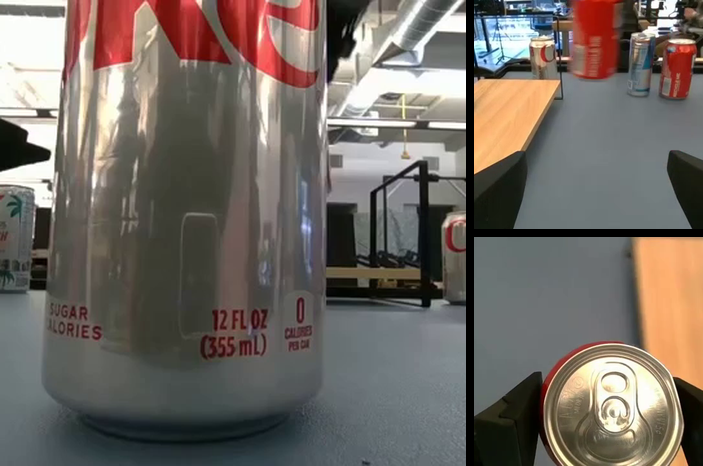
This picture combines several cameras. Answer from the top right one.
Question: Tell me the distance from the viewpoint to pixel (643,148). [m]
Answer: 0.38m

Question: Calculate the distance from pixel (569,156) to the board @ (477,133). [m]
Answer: 0.14m

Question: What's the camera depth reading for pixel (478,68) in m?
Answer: 0.64m

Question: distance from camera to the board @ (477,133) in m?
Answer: 0.34m

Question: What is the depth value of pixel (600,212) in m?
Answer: 0.27m

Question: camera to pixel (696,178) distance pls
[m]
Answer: 0.09m

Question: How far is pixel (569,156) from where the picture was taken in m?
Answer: 0.36m

